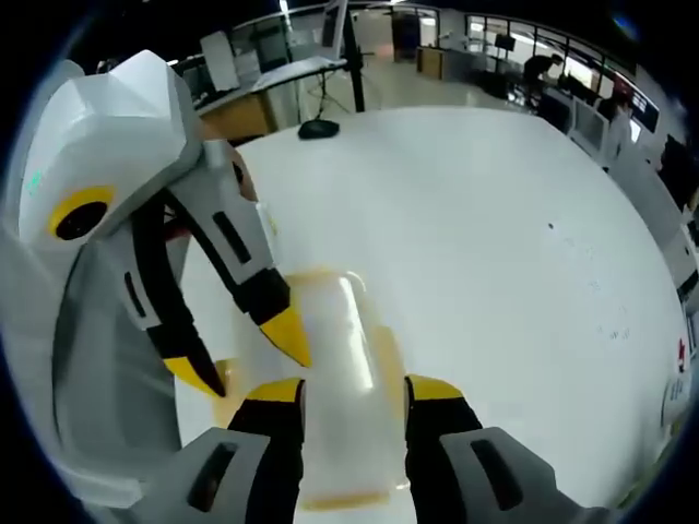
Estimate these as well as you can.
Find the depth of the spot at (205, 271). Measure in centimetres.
29.4
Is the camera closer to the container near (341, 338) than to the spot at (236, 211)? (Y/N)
N
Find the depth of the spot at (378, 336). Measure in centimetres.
22.3
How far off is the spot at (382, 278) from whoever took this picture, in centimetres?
25.7
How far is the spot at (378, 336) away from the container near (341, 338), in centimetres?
3.7
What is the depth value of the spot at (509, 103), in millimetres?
2680
